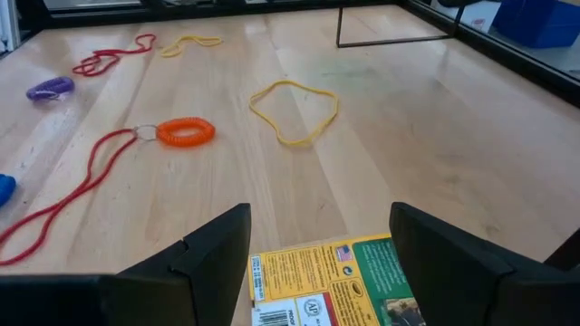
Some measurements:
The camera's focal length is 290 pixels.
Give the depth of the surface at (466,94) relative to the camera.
35 centimetres

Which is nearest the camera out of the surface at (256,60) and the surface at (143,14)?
The surface at (256,60)

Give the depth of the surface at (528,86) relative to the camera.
37 centimetres

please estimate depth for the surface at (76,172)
26 centimetres

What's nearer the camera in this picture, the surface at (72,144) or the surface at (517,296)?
The surface at (517,296)

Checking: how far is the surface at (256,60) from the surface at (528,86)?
36 centimetres

